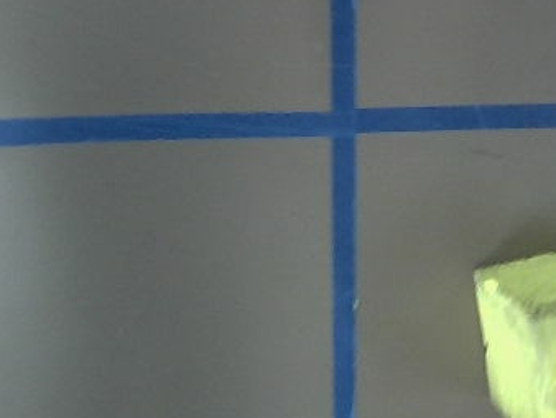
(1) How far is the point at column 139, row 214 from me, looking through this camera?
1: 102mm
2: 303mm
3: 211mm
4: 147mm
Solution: 2
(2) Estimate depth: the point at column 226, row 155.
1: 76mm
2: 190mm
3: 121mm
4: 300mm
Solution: 4
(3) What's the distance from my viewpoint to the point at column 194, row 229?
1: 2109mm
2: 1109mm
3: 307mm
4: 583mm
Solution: 3
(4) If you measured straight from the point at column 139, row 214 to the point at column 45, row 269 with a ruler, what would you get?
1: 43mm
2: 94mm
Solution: 1
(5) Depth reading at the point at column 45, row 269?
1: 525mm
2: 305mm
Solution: 2
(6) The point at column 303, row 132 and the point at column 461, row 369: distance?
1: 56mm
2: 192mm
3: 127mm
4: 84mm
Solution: 3
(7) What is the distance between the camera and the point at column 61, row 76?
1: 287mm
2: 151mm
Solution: 1
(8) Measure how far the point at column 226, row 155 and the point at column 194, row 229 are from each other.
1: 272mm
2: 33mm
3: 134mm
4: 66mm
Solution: 2
